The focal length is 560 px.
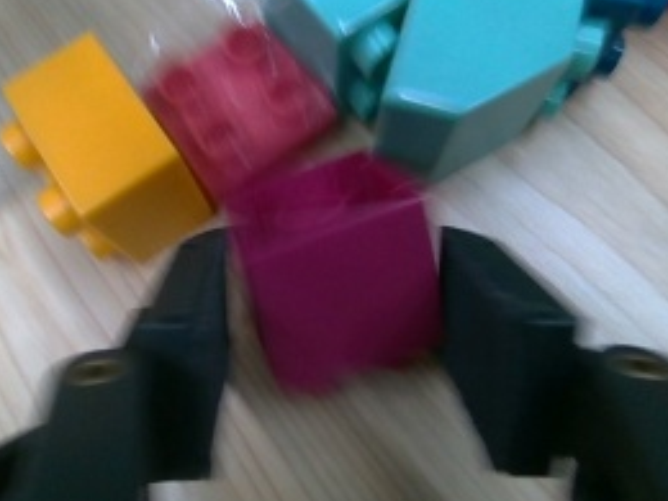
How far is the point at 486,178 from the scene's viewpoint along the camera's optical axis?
0.405 ft

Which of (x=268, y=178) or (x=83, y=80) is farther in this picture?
(x=268, y=178)

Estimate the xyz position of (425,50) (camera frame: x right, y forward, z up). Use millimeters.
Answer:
(15, 95, 34)

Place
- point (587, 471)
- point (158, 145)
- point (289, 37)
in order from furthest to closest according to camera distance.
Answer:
point (289, 37), point (158, 145), point (587, 471)

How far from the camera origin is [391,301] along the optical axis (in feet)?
0.289

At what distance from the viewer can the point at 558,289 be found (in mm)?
117

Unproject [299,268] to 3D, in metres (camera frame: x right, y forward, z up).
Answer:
(-0.005, 0.083, -0.003)

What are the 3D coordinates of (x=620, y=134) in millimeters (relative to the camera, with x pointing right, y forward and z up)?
(62, 126, 25)

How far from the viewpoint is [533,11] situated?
0.319ft

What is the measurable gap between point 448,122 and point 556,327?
0.040m

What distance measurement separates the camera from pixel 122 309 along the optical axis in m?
0.114

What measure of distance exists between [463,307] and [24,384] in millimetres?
88

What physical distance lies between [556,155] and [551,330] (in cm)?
6.7

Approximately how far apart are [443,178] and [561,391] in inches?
2.31

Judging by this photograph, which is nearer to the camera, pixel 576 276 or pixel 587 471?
pixel 587 471

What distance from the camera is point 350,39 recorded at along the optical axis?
0.323ft

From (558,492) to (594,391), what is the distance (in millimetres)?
50

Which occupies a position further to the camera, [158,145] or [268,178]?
[268,178]

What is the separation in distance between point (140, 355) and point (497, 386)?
4.6 cm

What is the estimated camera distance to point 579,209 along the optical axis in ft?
0.400

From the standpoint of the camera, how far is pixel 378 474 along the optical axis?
107 millimetres

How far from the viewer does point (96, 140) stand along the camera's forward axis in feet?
0.297

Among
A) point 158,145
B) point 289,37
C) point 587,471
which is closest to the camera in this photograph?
point 587,471
